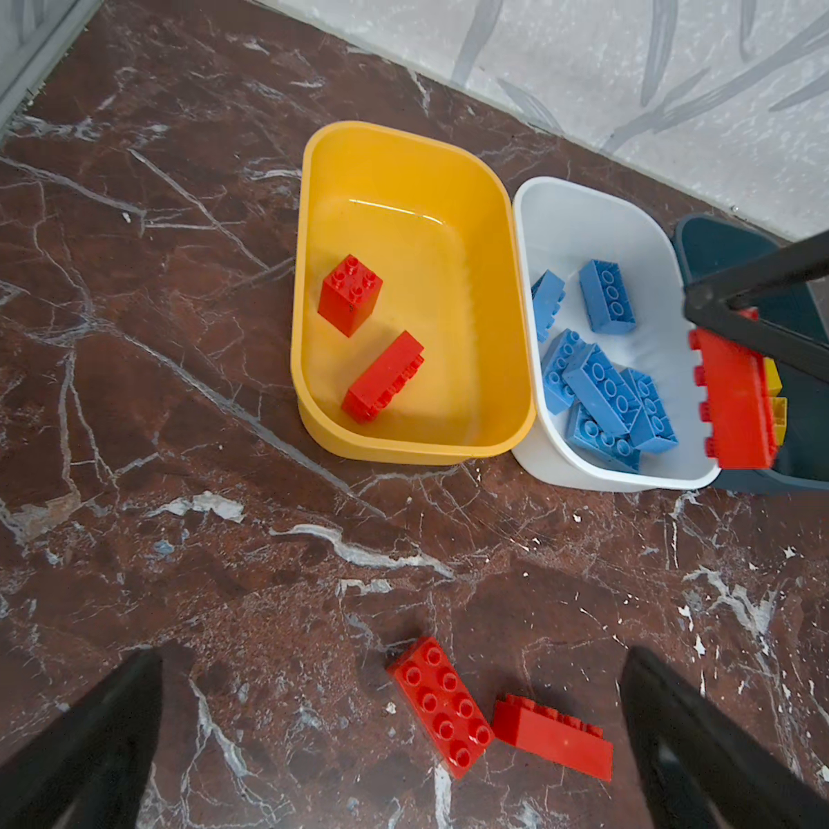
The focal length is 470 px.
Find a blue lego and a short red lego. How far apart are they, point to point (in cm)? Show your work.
Blue lego: pixel (611, 318), depth: about 42.4 cm
Short red lego: pixel (450, 715), depth: about 26.9 cm
Difference across the image: about 29.6 cm
Depth difference = 42.4 - 26.9 = 15.5 cm
Distance = sqrt(difference across the image^2 + depth difference^2) = sqrt(29.6^2 + 15.5^2) = 33.4 cm
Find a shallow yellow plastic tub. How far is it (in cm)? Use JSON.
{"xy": [404, 202], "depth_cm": 40.9}
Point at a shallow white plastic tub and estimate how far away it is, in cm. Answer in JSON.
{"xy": [575, 226], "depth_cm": 42.8}
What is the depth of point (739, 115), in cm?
52.9
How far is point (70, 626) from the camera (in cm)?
25.0
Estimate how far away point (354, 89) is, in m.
0.464
